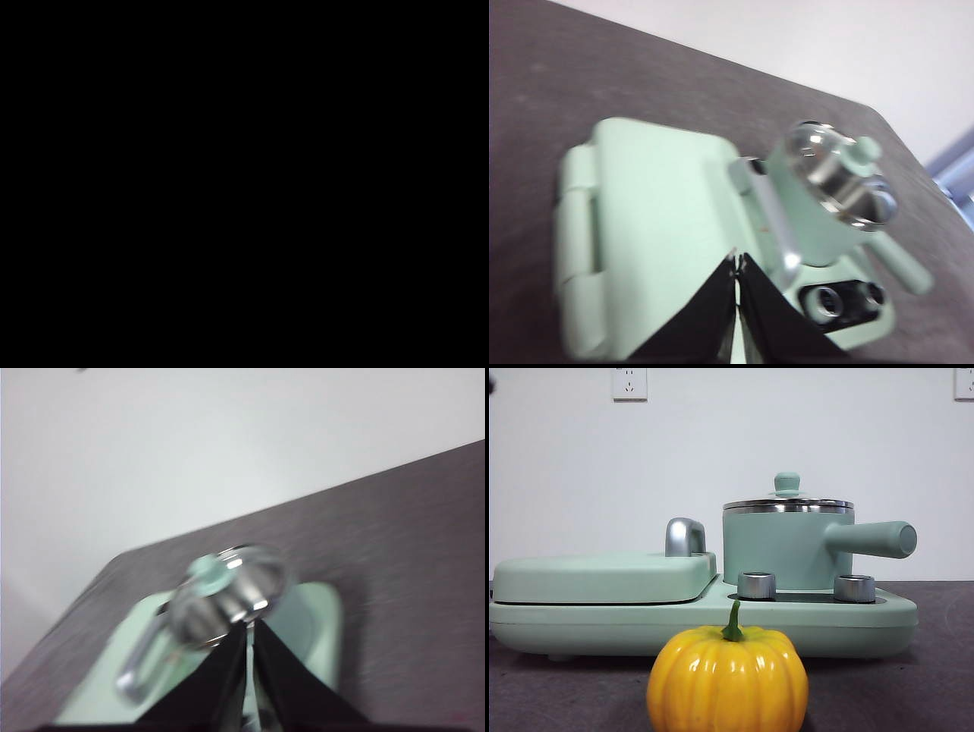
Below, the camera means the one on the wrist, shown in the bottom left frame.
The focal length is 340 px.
Q: What left-right shift would put the TCP in line with the lid at 227,594?
A: Probably 0.9 inches left.
Q: How far is it, along the gripper's heading, from the fingertips to the lid at 227,594?
A: The lid at 227,594: 9.2 inches.
